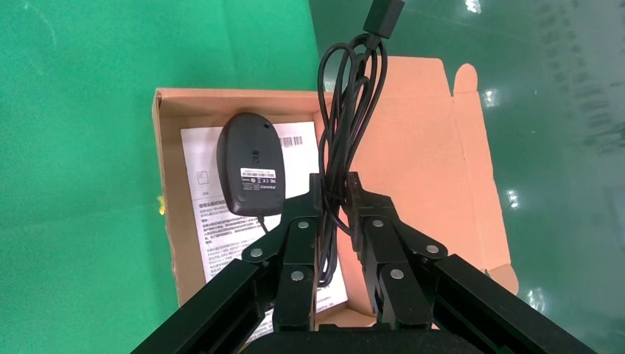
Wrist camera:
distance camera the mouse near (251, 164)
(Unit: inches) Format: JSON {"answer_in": 11.1}
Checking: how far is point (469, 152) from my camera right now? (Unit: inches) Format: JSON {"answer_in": 17.6}
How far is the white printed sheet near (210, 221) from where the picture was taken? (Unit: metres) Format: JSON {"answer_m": 0.292}
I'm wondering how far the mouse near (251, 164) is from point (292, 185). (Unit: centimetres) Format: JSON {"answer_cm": 6.8}
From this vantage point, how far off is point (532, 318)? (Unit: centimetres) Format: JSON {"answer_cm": 7.5}
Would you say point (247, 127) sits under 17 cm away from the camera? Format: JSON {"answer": false}
